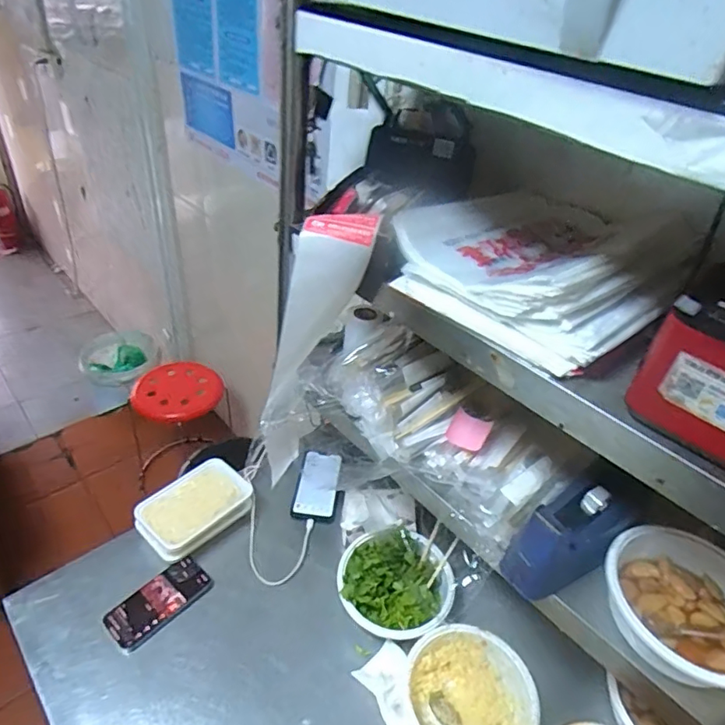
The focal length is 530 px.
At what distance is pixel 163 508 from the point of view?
2.872 ft

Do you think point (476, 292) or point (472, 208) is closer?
point (476, 292)

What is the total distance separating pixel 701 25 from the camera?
314 millimetres

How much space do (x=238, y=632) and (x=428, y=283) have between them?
58.4 centimetres

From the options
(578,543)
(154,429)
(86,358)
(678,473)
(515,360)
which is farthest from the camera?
(86,358)

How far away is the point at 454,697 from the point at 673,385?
545 millimetres

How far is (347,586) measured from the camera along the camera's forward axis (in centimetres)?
78.2

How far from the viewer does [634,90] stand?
369 mm

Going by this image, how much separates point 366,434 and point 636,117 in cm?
50.4

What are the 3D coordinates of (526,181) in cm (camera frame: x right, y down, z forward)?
(23.7, -26.0, 77.1)

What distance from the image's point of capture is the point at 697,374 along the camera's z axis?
1.350 ft

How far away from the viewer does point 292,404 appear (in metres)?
0.779

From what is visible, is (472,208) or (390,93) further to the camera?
(390,93)

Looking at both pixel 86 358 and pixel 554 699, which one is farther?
pixel 86 358

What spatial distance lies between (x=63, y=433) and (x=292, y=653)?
1.902 m

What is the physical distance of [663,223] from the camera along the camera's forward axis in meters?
0.621

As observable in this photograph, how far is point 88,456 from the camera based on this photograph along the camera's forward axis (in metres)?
2.244

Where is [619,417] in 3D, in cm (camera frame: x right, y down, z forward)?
(23.2, 4.9, 48.2)

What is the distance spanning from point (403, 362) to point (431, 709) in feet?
1.549

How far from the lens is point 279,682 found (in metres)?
0.736

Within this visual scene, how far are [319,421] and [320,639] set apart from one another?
1.527 ft

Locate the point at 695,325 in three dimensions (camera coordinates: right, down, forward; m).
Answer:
(0.258, -0.029, 0.413)

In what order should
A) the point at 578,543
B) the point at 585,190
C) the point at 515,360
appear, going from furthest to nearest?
the point at 585,190
the point at 578,543
the point at 515,360
